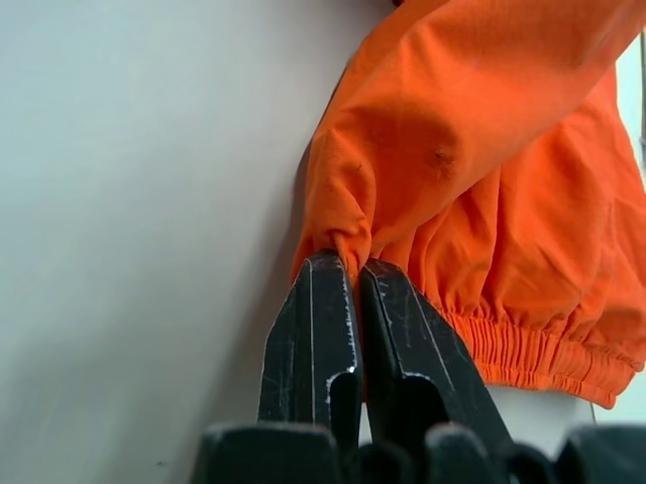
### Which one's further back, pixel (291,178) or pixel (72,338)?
pixel (291,178)

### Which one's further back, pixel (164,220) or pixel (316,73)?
pixel (316,73)

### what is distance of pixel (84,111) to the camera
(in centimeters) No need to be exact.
10

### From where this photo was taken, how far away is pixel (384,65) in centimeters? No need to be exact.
10

